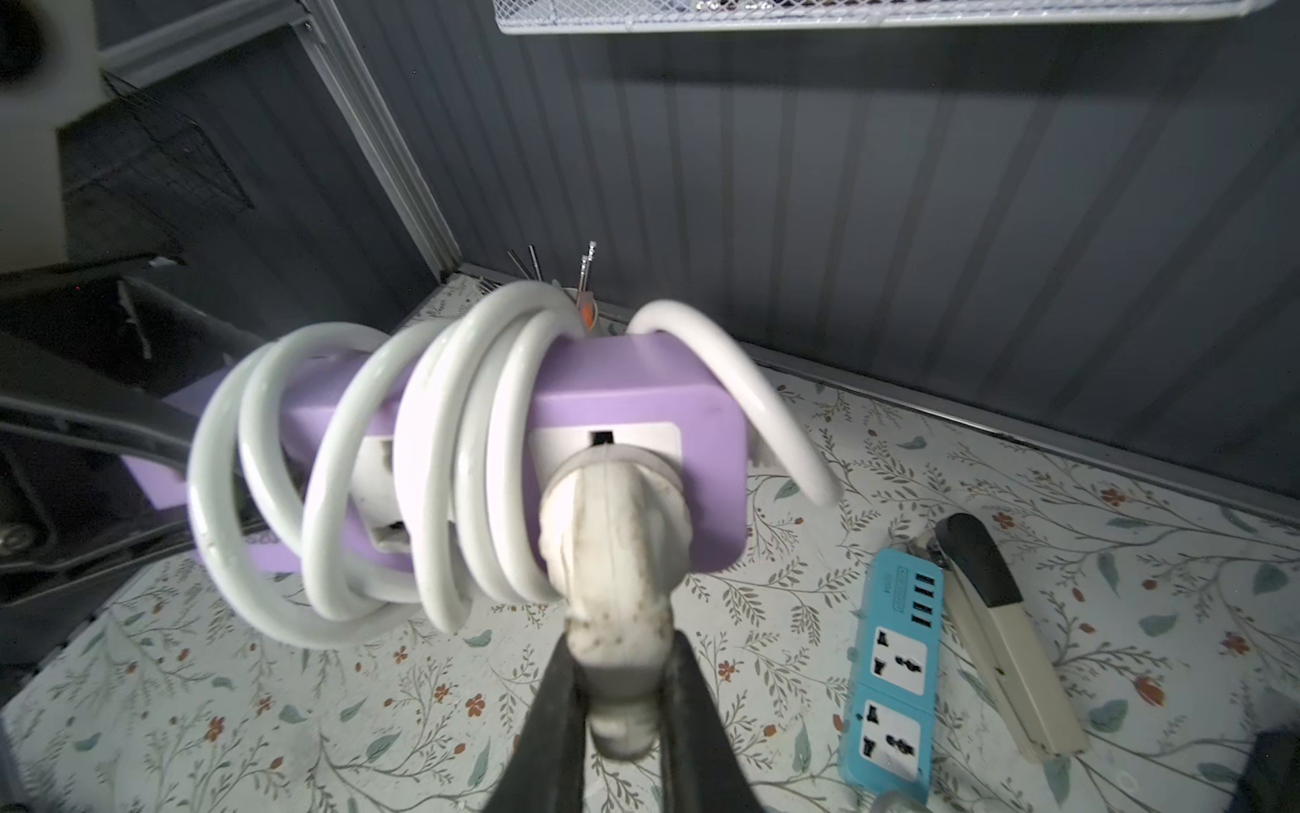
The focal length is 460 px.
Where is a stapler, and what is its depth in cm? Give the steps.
Position in the image: (982, 597)
Endpoints: (970, 656), (1032, 626)
Span in the image = √((1032 - 970)² + (656 - 626)²) = 69 px
Physical span ≈ 4.9 cm
Distance = focal length · physical span / span in the image = 460 · 4.9 / 69 = 32.7 cm
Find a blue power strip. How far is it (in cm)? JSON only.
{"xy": [887, 740], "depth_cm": 30.8}
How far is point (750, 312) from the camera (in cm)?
56.4
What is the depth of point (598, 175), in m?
0.542
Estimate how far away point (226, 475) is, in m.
0.098
